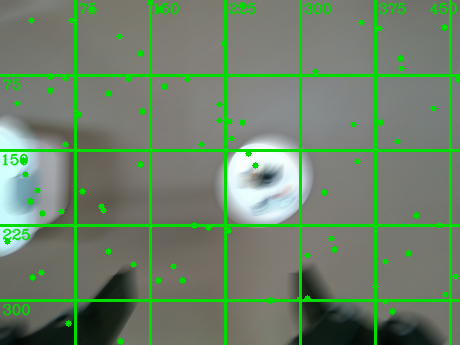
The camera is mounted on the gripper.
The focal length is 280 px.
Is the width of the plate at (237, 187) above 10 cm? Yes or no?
Yes.
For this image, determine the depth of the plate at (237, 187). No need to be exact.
Around 62 cm.
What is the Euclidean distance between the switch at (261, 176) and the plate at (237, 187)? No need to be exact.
Around 6 cm.
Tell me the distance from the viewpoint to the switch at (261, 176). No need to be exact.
Around 60 cm.
